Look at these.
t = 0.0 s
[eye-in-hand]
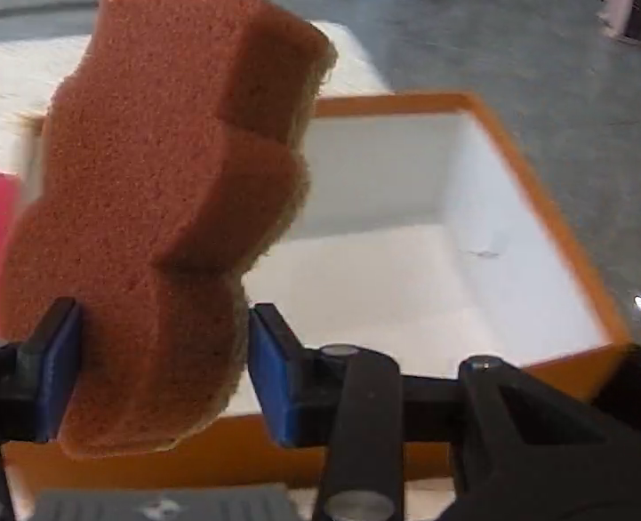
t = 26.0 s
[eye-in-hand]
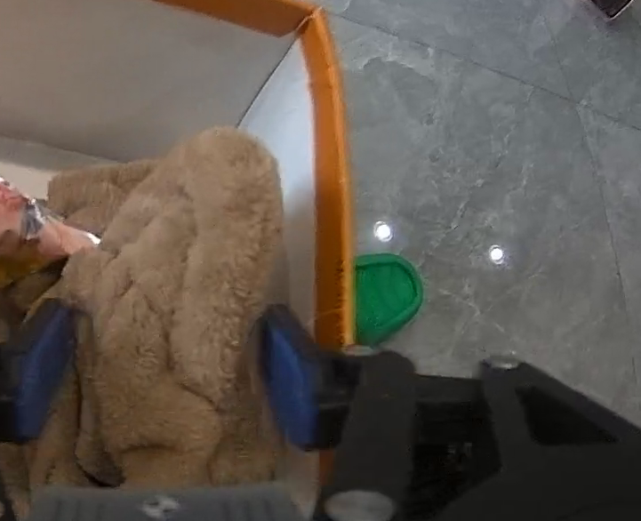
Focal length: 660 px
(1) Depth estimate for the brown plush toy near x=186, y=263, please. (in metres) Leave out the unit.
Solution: 0.13
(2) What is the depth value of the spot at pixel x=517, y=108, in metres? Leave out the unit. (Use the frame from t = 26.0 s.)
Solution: 1.15
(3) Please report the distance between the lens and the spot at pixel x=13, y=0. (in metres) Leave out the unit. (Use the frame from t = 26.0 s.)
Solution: 0.17
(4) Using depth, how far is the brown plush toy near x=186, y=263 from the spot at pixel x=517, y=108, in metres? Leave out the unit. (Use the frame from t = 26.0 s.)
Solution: 1.12
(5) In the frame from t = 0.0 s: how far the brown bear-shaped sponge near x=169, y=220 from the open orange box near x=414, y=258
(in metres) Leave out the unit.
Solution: 0.37
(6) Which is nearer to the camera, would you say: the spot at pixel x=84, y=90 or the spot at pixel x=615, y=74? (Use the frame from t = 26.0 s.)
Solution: spot at pixel x=84, y=90
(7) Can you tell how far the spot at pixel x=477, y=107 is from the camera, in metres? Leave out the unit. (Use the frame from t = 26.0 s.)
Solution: 1.09
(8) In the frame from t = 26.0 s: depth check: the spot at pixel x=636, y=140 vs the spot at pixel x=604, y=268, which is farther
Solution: spot at pixel x=636, y=140
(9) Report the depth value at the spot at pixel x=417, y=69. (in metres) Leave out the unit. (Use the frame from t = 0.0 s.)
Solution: 1.44
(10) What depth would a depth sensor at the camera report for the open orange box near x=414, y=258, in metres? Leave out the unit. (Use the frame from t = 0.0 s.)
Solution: 0.48
